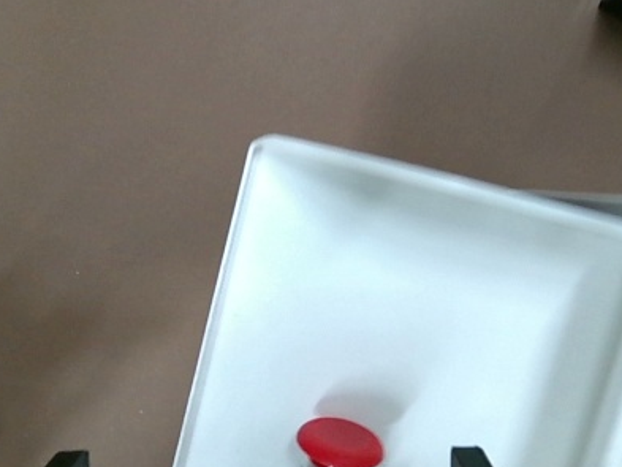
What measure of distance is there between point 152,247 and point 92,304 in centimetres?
6.0

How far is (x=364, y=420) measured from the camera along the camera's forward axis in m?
0.283

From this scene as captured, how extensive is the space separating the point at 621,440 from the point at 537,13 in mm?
275

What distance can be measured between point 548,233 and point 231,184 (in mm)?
223

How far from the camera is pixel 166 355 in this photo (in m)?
0.439

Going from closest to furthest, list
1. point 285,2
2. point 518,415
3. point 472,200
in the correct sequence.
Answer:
point 472,200 → point 518,415 → point 285,2

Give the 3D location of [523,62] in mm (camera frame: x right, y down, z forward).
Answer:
(143, -115, 411)

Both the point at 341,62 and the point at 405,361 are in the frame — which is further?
the point at 341,62

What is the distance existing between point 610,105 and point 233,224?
11.39 inches

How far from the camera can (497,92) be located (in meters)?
0.414

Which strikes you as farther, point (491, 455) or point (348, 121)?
point (348, 121)

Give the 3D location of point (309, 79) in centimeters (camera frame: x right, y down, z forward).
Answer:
(-0.1, -10.3, 41.4)

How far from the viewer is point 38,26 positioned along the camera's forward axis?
1.337 feet

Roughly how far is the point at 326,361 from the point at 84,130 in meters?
0.248

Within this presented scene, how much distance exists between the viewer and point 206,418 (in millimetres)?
283

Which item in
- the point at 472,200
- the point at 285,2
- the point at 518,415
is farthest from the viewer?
the point at 285,2

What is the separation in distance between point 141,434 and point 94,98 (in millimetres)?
242

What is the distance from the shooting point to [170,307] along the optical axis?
0.434m

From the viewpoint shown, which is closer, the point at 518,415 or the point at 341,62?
the point at 518,415

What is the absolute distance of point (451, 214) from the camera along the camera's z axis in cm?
27.0

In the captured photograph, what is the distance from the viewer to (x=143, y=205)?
1.392 feet

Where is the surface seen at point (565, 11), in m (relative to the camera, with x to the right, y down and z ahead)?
(0.170, -0.148, 0.407)

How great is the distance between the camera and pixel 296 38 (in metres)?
0.410
